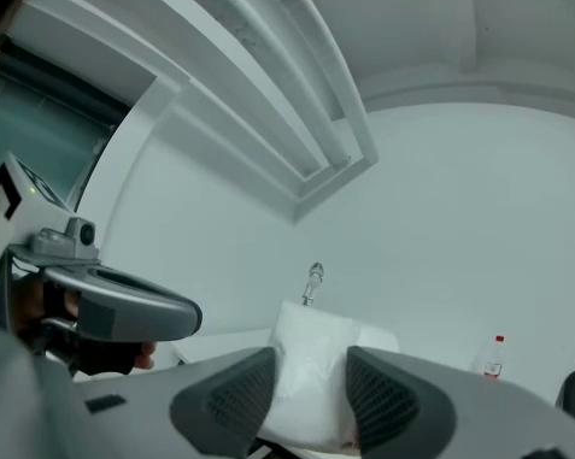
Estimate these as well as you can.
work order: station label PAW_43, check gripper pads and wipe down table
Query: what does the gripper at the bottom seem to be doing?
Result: handling a soft white item
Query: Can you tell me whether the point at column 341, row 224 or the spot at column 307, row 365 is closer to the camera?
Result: The spot at column 307, row 365.
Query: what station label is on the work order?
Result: PAW_43
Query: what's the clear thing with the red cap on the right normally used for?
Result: holding a drink
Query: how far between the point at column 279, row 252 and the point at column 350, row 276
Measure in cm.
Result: Approximately 45.6 centimeters.
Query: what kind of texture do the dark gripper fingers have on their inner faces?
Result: ridged, grid-like texture
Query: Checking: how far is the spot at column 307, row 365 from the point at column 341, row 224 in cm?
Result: Approximately 97.8 centimeters.
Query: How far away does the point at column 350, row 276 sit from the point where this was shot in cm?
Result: Approximately 87.6 centimeters.
